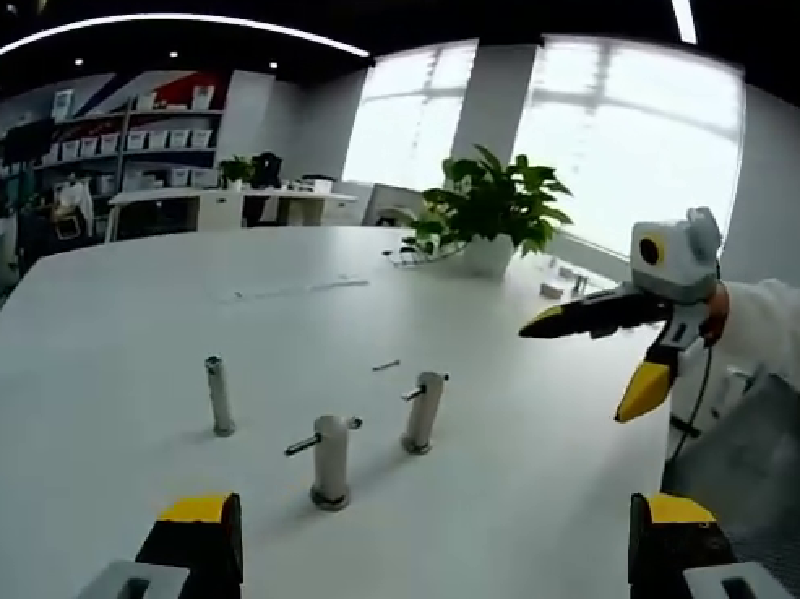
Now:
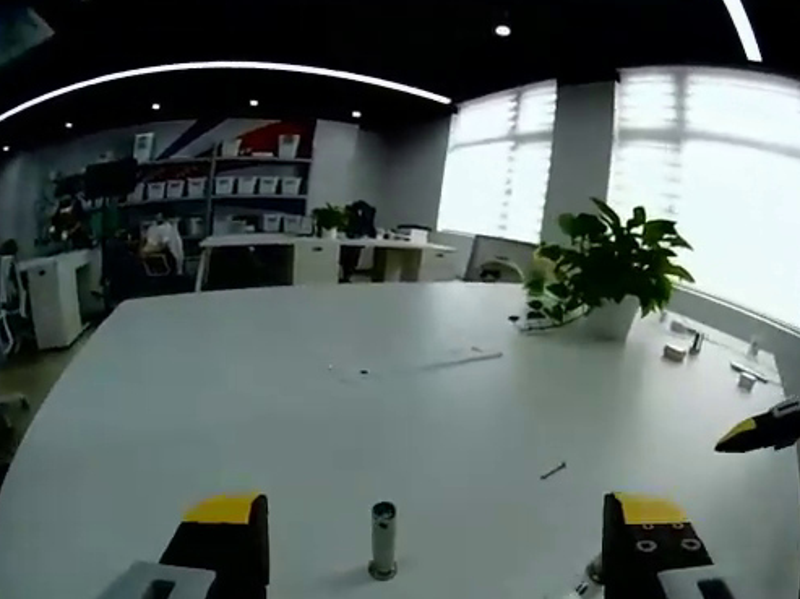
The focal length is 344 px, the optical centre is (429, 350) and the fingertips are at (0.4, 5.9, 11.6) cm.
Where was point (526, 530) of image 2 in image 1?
[352, 406]
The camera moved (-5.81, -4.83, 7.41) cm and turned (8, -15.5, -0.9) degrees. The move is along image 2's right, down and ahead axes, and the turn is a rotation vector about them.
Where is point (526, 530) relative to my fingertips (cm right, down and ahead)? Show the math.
Same point in image 1: (352, 406)
Lens distortion: too large to triangulate
Depth by eye ≈ 23.6 cm
Right of the camera ≈ 7.6 cm
Down from the camera ≈ 14.1 cm
From the fingertips = (right, down, depth) − fingertips = (7.6, 14.1, 23.6) − (0.4, 5.9, 11.6) = (7.2, 8.2, 12.0) cm
Between the fingers? no
